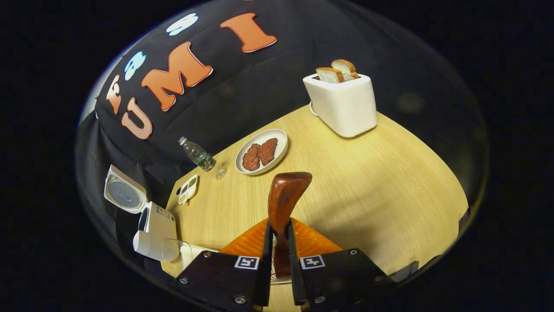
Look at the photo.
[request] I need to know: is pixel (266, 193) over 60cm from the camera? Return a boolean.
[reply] False
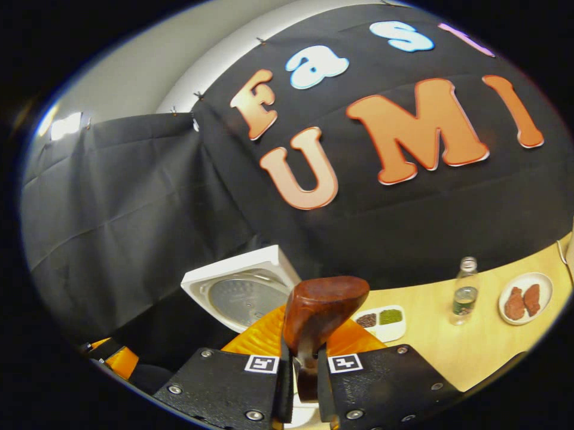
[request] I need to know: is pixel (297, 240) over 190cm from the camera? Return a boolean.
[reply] False
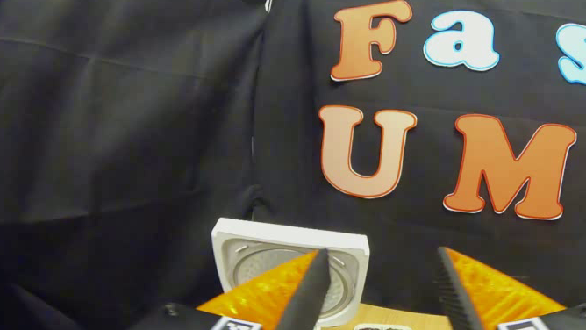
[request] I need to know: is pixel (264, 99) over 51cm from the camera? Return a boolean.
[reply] True
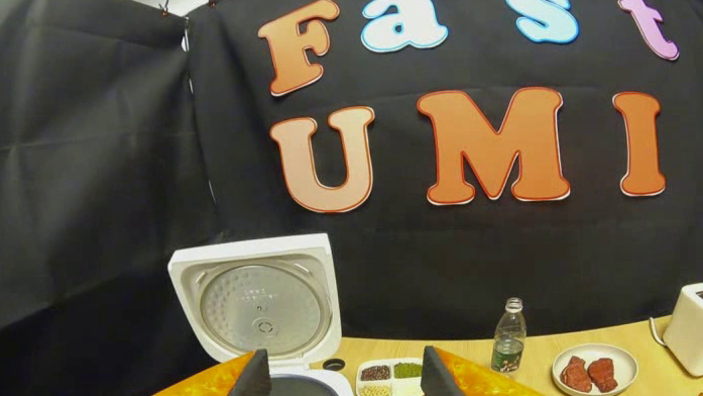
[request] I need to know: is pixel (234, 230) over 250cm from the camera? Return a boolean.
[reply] False
